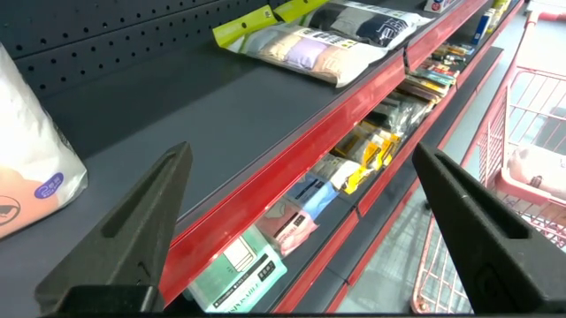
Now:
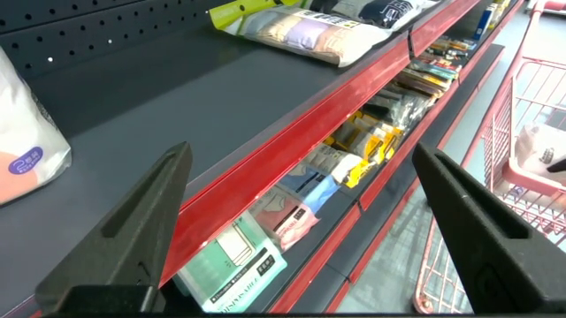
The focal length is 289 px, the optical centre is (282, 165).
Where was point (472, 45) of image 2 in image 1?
[470, 50]
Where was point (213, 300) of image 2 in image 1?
[216, 305]
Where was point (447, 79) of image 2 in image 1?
[445, 85]
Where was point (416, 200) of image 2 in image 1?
[414, 204]
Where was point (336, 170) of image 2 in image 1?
[335, 176]
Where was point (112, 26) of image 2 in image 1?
[120, 46]
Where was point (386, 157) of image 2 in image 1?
[383, 163]
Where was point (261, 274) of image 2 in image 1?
[262, 279]
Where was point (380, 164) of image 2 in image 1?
[378, 170]
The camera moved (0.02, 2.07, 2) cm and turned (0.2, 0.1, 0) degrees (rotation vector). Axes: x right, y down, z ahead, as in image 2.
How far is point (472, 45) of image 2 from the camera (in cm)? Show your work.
Same point in image 1: (470, 50)
Lens distortion: small
Without the rotation = (470, 50) rotated by (-0.2, -0.1, 0) degrees = (469, 51)
Parallax in y = 51 - 45 = 6 px, too small to triangulate
Depth ≈ 130.8 cm
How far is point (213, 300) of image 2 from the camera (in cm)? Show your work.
Same point in image 1: (216, 305)
Lens distortion: small
Without the rotation = (216, 305) rotated by (-0.2, -0.1, 0) degrees = (215, 306)
Parallax in y = 306 - 300 = 6 px, too small to triangulate
Depth ≈ 51.4 cm
